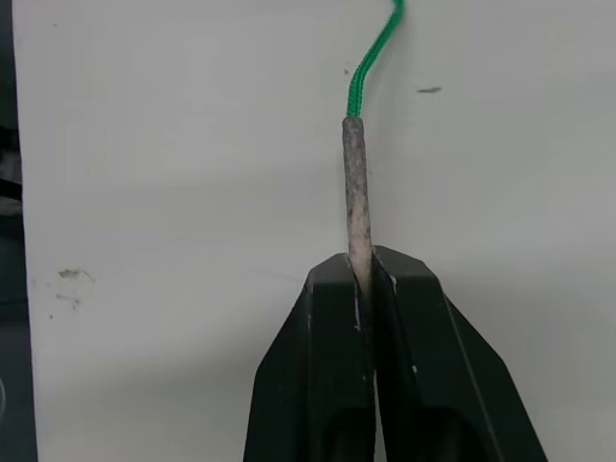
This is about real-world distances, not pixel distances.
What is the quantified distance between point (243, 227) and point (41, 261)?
47mm

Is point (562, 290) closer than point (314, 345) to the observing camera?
No

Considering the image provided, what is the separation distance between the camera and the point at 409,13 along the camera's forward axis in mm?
123

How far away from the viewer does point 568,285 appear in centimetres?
10.4

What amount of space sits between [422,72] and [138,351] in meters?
0.094

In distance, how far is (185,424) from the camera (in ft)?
0.316

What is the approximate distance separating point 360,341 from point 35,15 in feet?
0.409

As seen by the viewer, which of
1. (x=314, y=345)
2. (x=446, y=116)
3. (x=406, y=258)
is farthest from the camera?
(x=446, y=116)

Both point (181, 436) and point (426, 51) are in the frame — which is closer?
point (181, 436)

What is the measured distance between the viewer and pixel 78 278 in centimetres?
10.6

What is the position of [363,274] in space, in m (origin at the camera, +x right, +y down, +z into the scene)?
(0.011, 0.009, 0.095)

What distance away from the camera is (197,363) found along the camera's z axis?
0.328 ft

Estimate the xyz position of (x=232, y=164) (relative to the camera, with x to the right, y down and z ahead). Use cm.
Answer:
(-1.8, -1.6, 11.2)

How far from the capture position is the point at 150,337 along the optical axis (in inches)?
4.01

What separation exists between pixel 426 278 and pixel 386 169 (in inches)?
1.56

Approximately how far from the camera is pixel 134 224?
0.109 metres

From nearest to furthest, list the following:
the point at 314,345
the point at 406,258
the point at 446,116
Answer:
the point at 314,345 < the point at 406,258 < the point at 446,116

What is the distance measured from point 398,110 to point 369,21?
0.027 metres

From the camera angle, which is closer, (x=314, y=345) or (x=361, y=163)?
(x=314, y=345)

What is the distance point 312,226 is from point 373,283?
0.070 feet

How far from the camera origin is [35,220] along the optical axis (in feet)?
0.362

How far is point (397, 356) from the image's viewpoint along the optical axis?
0.068 meters

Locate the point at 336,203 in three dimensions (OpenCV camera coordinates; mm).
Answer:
(6, -6, 107)
